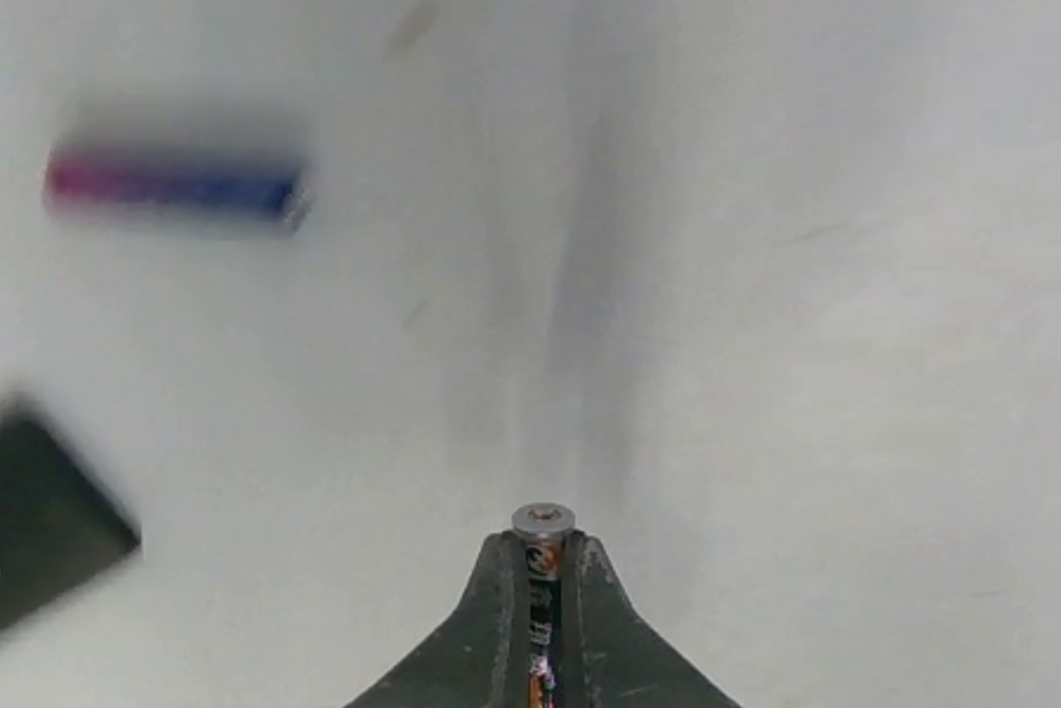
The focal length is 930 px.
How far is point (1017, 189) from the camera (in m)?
0.144
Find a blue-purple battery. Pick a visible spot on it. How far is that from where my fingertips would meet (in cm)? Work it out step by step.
Where the fingertips would meet: pixel (549, 559), depth ≈ 14.9 cm
Blue-purple battery: pixel (88, 178), depth ≈ 15.1 cm
Ahead = object depth − fingertip depth = 15.1 − 14.9 = 0.2 cm
Right of the fingertips ≈ -7.6 cm
Down from the fingertips ≈ -6.3 cm
Total distance = √(ahead² + right² + down²) = √(0.2² + (-7.6)² + (-6.3)²) = 9.9 cm
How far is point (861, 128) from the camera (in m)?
0.143
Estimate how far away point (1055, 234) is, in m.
0.146
